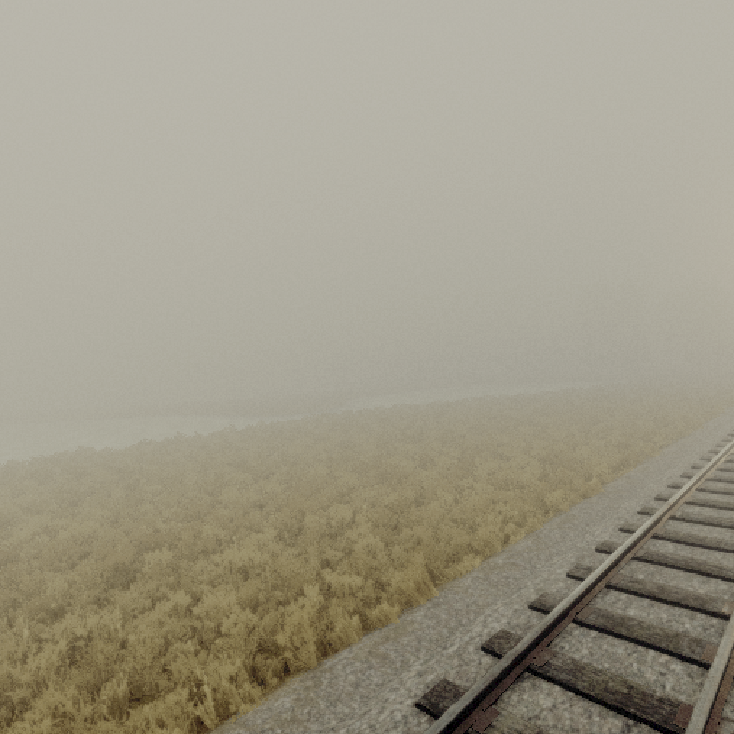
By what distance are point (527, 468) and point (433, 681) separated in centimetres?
969

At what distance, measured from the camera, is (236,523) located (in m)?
10.5

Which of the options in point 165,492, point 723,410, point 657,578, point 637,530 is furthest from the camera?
point 723,410

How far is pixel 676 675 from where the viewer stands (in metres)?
4.07

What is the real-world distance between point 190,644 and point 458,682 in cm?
387

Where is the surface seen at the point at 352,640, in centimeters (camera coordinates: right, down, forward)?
(-18, 355, 572)

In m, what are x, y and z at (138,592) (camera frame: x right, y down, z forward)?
(-3.95, 3.97, 8.03)

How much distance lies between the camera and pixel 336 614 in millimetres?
6184

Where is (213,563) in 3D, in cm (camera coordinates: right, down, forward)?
(-300, 393, 906)

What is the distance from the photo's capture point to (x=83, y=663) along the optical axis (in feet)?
18.8

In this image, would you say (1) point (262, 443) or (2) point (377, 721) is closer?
(2) point (377, 721)

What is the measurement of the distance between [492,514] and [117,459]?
18.4 metres

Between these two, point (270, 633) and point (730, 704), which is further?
point (270, 633)

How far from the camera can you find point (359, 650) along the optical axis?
5.22 m

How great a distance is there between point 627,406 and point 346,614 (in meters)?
26.1

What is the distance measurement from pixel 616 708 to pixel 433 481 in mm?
9629

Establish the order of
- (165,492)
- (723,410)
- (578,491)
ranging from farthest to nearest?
1. (723,410)
2. (165,492)
3. (578,491)

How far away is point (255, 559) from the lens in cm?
825

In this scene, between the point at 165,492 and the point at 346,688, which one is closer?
the point at 346,688

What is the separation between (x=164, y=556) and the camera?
8.79 m

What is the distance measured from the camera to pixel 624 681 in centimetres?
400

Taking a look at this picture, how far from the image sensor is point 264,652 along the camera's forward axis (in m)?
6.27

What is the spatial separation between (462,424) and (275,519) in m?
15.0
